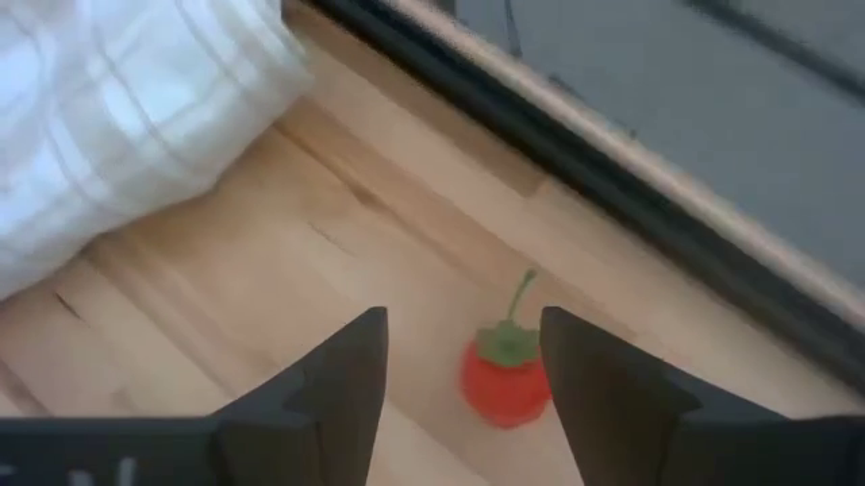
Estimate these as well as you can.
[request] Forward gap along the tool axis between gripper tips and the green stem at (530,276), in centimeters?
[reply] 9.5 centimeters
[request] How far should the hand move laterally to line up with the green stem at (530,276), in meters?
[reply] 0.038 meters to the right
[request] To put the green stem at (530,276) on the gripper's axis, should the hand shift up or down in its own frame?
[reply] down
